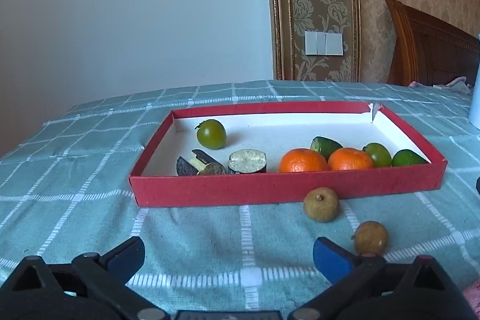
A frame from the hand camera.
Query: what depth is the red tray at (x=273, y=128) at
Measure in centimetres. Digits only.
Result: 36.5
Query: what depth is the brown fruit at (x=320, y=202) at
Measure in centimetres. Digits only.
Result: 19.1
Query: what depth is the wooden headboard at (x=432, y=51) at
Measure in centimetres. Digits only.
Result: 94.5
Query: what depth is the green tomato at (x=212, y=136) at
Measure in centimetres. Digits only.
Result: 31.3
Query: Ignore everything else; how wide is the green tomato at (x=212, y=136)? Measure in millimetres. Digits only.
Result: 35
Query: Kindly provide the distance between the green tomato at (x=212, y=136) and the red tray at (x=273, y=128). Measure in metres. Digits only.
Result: 0.099
